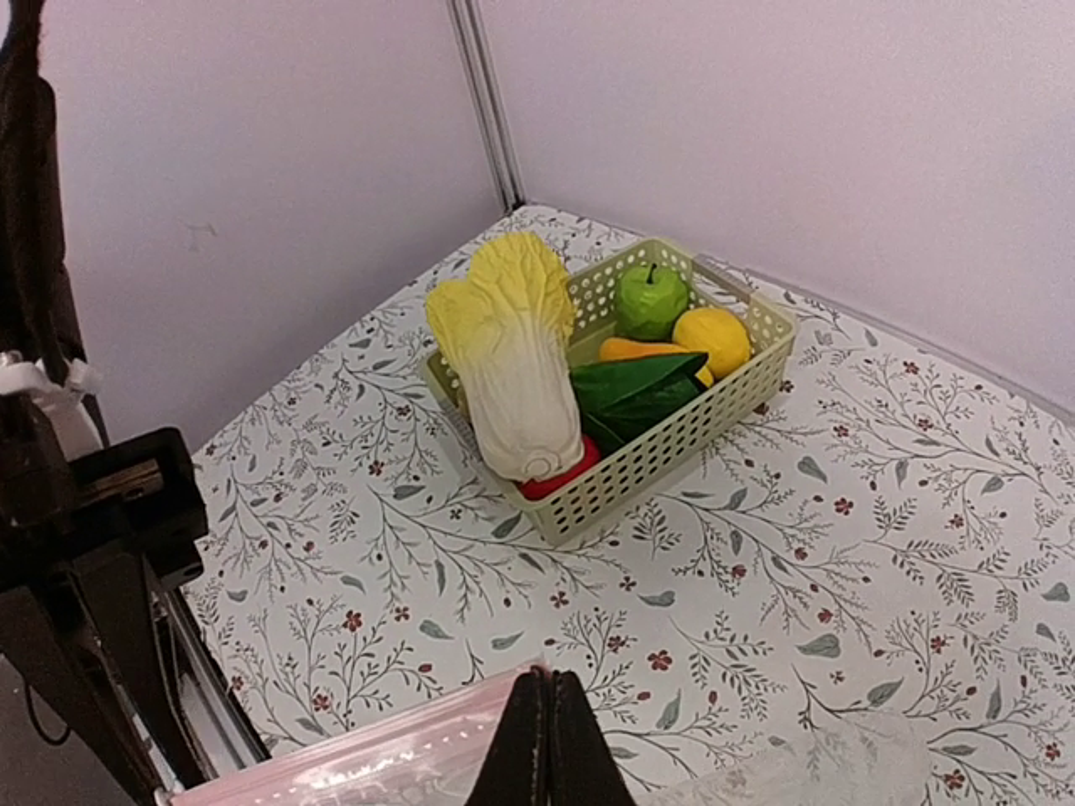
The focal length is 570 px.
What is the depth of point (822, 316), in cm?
58.1
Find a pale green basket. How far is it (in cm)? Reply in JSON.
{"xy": [635, 465], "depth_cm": 44.5}
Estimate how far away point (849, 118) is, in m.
0.452
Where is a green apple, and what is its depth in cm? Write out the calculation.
Pixel: (650, 293)
Endpoints: (615, 302), (687, 302)
Size in the image = 687 − 615 = 72 px
Actual size ≈ 7.3 cm
Distance = focal length × actual size / size in the image = 570 × 7.3 / 72 = 57.8 cm
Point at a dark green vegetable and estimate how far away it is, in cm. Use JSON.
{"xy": [625, 395], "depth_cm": 43.5}
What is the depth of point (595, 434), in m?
0.454
